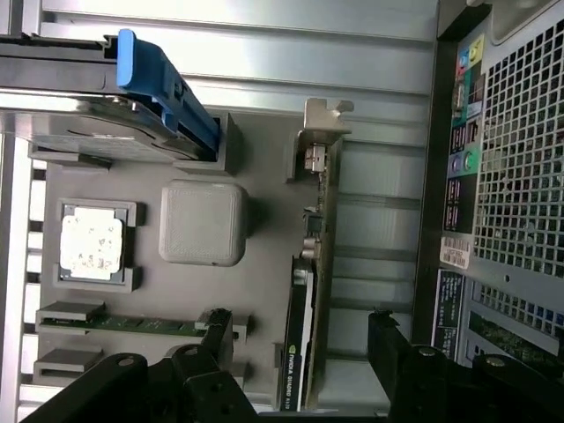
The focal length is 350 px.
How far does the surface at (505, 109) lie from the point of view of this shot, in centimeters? 18.4 cm
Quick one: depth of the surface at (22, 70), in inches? 4.2 in
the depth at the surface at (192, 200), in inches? 4.6 in
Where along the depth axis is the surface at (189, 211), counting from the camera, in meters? 0.117 m
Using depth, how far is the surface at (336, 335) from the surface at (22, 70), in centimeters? 24.3 cm
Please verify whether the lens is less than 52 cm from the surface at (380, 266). yep
